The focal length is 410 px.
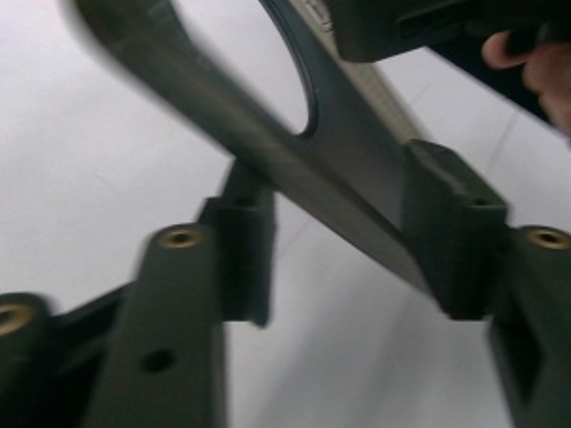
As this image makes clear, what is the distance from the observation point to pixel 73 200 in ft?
0.779

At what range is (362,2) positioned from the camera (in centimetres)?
12.1

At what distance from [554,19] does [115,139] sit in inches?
9.53

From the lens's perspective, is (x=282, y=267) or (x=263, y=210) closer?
(x=263, y=210)

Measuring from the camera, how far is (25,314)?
6.7 cm

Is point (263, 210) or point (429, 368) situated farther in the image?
point (429, 368)

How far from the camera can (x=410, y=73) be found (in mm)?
419

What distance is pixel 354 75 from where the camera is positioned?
0.138m

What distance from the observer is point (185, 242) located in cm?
8.1

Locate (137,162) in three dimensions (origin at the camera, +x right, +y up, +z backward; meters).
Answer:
(-0.091, 0.032, -0.264)

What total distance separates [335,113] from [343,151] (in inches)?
0.49

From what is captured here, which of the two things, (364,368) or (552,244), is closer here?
(552,244)

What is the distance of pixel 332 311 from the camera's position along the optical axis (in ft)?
0.796

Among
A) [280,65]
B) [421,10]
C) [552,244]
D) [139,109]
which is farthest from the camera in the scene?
[280,65]

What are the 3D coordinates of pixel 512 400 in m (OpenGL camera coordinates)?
(0.041, -0.034, -0.072)

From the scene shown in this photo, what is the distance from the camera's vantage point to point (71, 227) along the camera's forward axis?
22.9cm

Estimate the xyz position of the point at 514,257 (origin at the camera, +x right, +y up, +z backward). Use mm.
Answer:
(44, -8, -76)

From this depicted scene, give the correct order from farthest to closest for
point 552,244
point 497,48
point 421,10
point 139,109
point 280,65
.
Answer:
point 280,65 > point 139,109 > point 497,48 > point 421,10 > point 552,244

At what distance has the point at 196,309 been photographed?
0.064 m

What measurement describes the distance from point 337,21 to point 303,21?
0.036ft

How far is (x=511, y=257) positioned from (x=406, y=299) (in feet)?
0.631

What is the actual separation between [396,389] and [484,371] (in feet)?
0.212

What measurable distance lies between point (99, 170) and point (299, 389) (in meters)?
0.170
